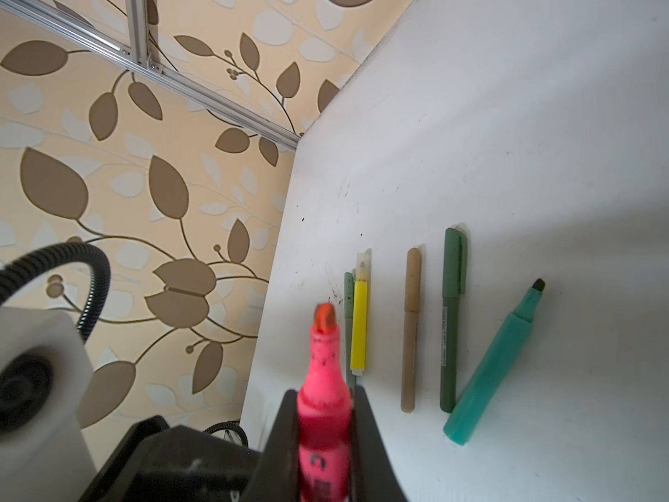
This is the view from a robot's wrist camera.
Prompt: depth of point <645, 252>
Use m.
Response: The depth is 0.155 m.

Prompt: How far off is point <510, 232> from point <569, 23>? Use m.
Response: 0.156 m

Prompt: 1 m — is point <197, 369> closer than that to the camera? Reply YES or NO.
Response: YES

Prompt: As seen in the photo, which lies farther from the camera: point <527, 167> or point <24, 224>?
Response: Point <24, 224> sits farther back.

